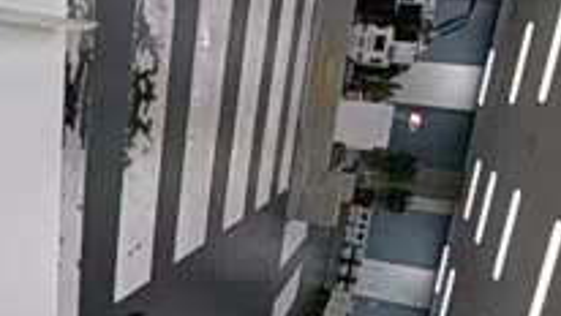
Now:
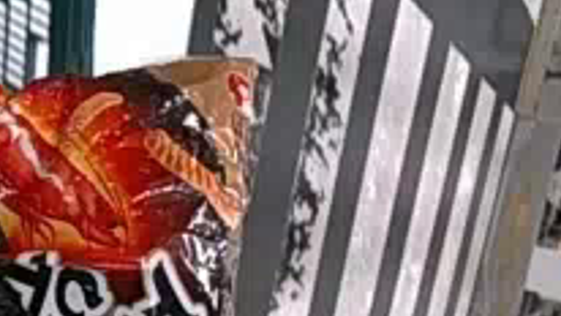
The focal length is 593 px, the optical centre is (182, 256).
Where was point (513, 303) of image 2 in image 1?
[326, 153]
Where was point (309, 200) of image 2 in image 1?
[150, 46]
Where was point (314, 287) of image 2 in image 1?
[162, 141]
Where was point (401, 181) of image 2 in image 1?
[231, 29]
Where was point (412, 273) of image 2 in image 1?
[245, 126]
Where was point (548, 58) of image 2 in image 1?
out of view
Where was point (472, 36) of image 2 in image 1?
out of view
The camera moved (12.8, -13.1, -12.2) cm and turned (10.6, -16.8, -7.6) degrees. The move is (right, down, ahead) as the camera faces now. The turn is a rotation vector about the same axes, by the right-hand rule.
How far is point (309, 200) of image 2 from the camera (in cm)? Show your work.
Same point in image 1: (150, 46)
Lens distortion: small
Corrected for the turn = (150, 46) rotated by (-10.6, 16.8, 7.6) degrees = (345, 168)
Parallax in x = 345 - 309 = 36 px
Pixels from centre = 345 - 182 = 163 px
Depth = (focal length * move right - pixels from centre * move ahead) / parallax = (593 * 12.8 - 163 * (-12.2)) / 36 = (7590.4 - (-1988.6)) / 36 = 9579 / 36 = 266.1 cm
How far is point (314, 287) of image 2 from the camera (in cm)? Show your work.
Same point in image 1: (162, 141)
Lens distortion: small
Corrected for the turn = (162, 141) rotated by (-10.6, 16.8, 7.6) degrees = (347, 261)
Parallax in x = 347 - 314 = 33 px
Pixels from centre = 347 - 182 = 165 px
Depth = (focal length * move right - pixels from centre * move ahead) / parallax = (593 * 12.8 - 165 * (-12.2)) / 33 = (7590.4 - (-2013)) / 33 = 9603.4 / 33 = 291.0 cm
